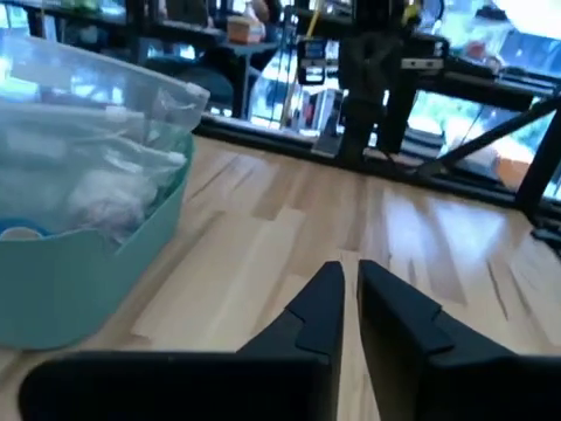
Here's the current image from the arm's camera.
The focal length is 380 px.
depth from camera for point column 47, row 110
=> Around 33.4 cm.
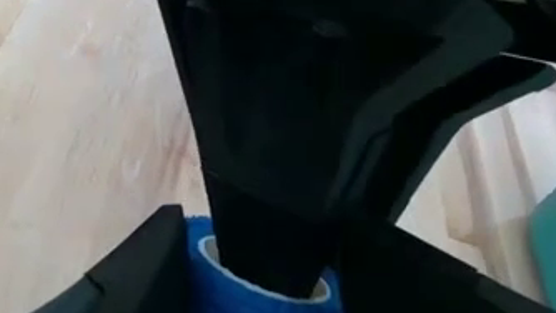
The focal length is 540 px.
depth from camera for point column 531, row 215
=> Around 41.2 cm.
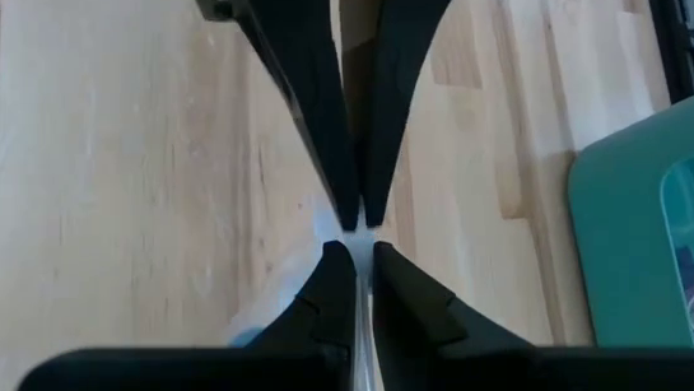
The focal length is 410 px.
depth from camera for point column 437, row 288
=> Around 7.9 cm.
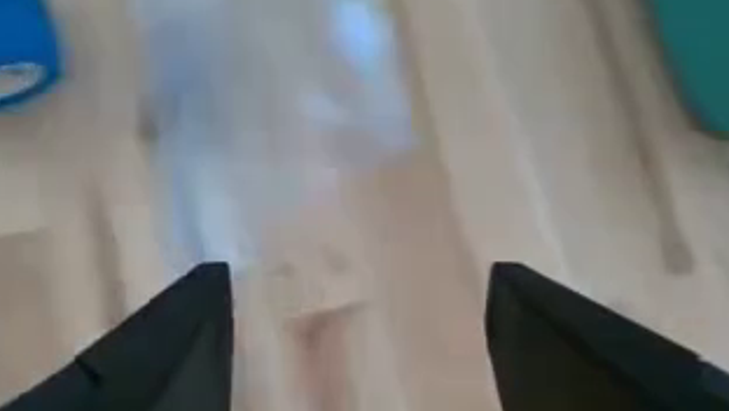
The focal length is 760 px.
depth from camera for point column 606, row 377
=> Around 7.7 cm.
